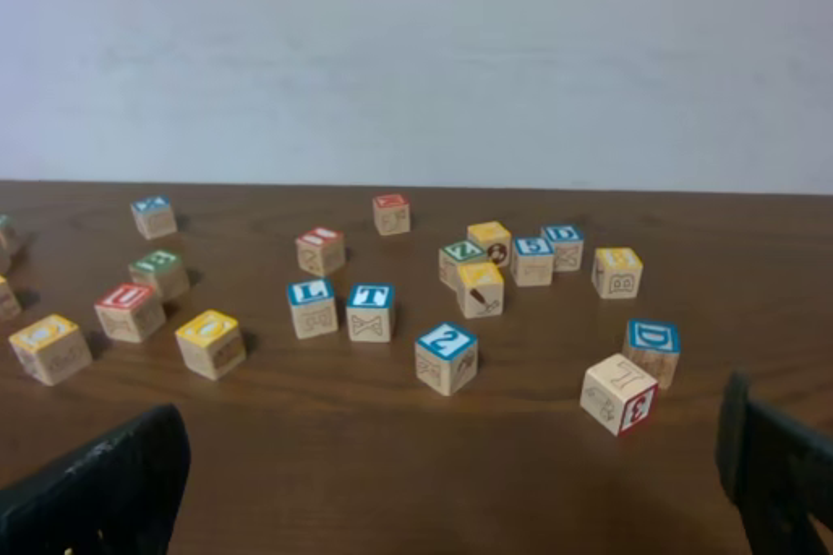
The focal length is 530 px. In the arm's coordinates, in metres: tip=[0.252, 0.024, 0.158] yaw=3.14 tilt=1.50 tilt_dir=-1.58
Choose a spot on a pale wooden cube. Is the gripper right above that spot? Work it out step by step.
Pale wooden cube: pixel (49, 344)
Going straight down, the gripper lands: below the image
Error right in the image ~ -0.261 m
Error up in the image ~ 0.202 m
Image right, in the arm's axes = (cos(yaw), sin(yaw)) = (cos(3.14), sin(3.14)) = (-1.000, 0.002)
Image up, in the arm's axes = (-sin(yaw), cos(yaw)) = (-0.002, -1.000)
Move = error right * image right + error up * image up = -0.261 * (-1.000, 0.002) + 0.202 * (-0.002, -1.000) = (0.261, -0.203) m
Goal = tip + move = (0.252, 0.024) + (0.261, -0.203) = (0.513, -0.179) m
Distance to move = sqrt(0.261**2 + (-0.203)**2) = 0.331 m
Lined up (within 0.02 m)? 0.331 >= 0.02, so no
